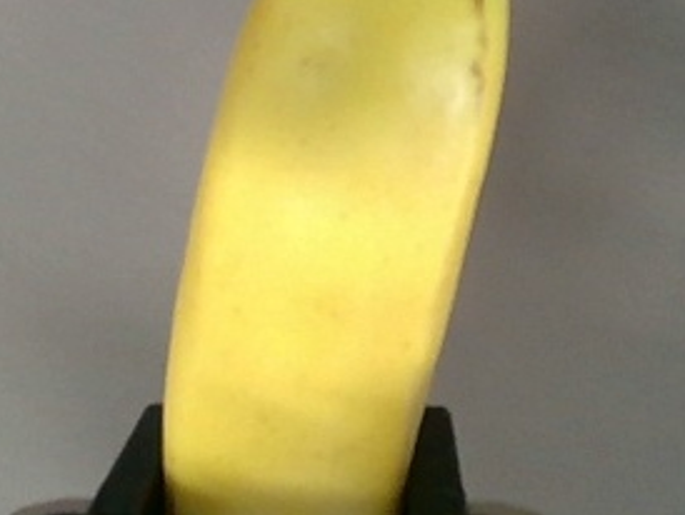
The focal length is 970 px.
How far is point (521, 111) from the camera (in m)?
0.217
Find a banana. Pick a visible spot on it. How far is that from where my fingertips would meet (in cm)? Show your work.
Where the fingertips would meet: at (292, 494), depth ≈ 16.4 cm
Banana: at (348, 156), depth ≈ 11.2 cm
Ahead = object depth - fingertip depth = 11.2 - 16.4 = -5.2 cm
Right of the fingertips ≈ 1.0 cm
Down from the fingertips ≈ -5.9 cm
Distance = √(ahead² + right² + down²) = √((-5.2)² + 1.0² + (-5.9)²) = 7.9 cm
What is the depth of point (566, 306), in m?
0.227
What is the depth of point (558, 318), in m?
0.228
